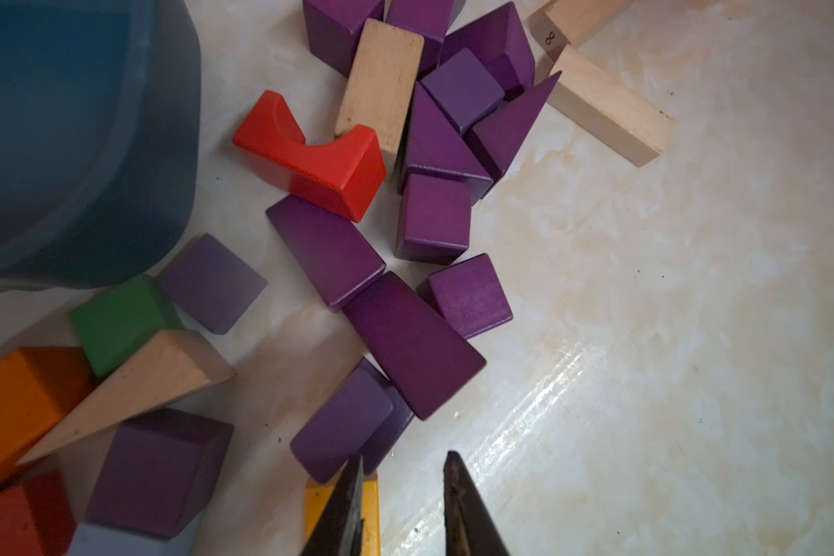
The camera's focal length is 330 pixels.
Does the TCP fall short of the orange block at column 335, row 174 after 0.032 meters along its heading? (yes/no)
yes
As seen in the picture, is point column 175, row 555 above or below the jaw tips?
below
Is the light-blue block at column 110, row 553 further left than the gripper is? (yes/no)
yes
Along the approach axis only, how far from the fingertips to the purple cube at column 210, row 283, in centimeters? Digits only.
6.0
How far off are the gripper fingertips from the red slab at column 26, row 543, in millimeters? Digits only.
139
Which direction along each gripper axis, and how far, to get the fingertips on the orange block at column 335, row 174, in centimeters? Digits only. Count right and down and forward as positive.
(-2.5, -6.7, 6.8)
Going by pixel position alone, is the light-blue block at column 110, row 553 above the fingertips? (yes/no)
no
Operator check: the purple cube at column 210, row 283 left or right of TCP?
left
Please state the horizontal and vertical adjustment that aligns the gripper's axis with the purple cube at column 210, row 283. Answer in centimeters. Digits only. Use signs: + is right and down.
(-8.0, -2.6)
